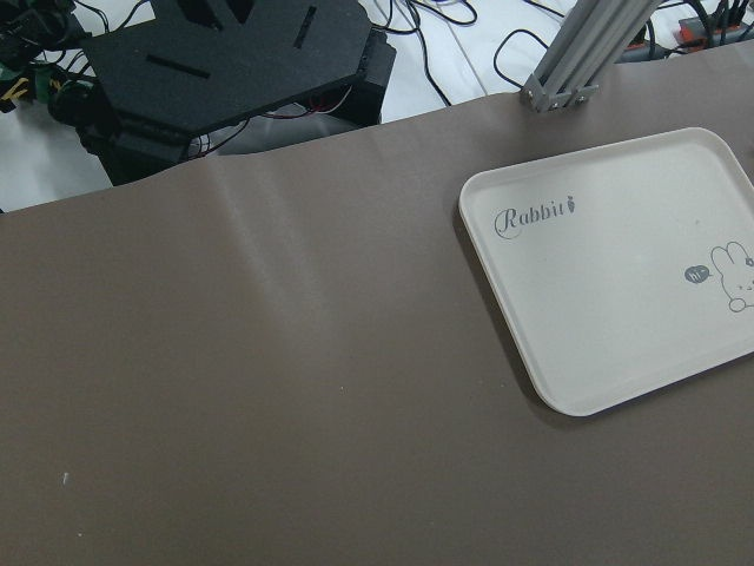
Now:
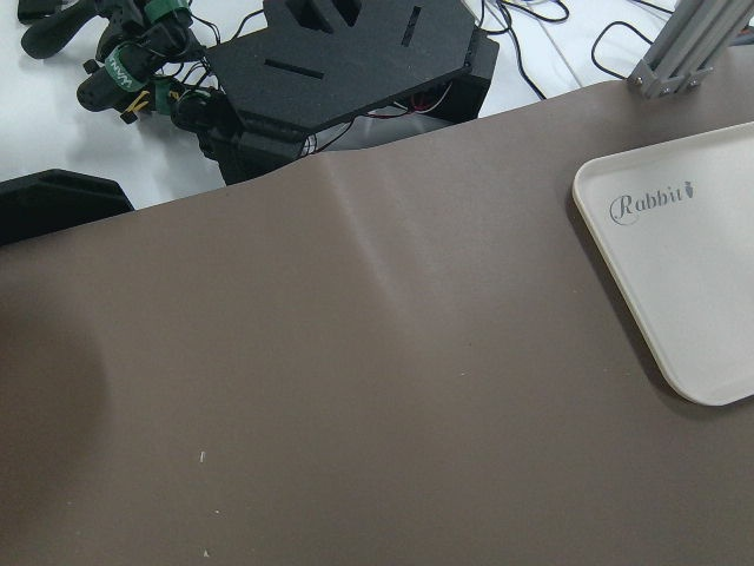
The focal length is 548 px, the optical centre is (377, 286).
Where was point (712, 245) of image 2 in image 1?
[588, 259]
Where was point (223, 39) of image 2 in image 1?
[111, 27]
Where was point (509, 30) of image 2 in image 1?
[417, 30]
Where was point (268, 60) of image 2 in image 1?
[150, 56]
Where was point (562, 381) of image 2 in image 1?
[439, 393]
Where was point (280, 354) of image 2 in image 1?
[153, 369]
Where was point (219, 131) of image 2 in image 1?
[97, 129]
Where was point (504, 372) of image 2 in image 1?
[383, 384]
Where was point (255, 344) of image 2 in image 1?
[126, 359]
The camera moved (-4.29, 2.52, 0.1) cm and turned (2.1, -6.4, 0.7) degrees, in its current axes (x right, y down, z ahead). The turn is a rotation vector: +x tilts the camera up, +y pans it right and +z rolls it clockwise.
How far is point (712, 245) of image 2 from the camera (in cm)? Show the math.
In image 1: (588, 259)
Lens distortion: small
Without the rotation = (588, 259) rotated by (-2.1, 6.4, -0.7) degrees = (661, 275)
Shift in x = 661 − 712 = -51 px
Pixels from centre = 661 − 377 = 284 px
Depth = (focal length × move right − pixels from centre × move ahead) ÷ shift = (548 × (-4.29) − 284 × 0.1) ÷ (-51) = (-2350.92 − 28.4) ÷ (-51) = -2379.32 ÷ (-51) = 46.7 cm
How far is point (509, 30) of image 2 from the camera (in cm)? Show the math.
In image 1: (417, 30)
Lens distortion: small
Without the rotation = (417, 30) rotated by (-2.1, 6.4, -0.7) degrees = (475, 50)
Shift in x = 475 − 509 = -34 px
Pixels from centre = 475 − 377 = 98 px
Depth = (focal length × move right − pixels from centre × move ahead) ÷ shift = (548 × (-4.29) − 98 × 0.1) ÷ (-34) = (-2350.92 − 9.8) ÷ (-34) = -2360.72 ÷ (-34) = 69.4 cm
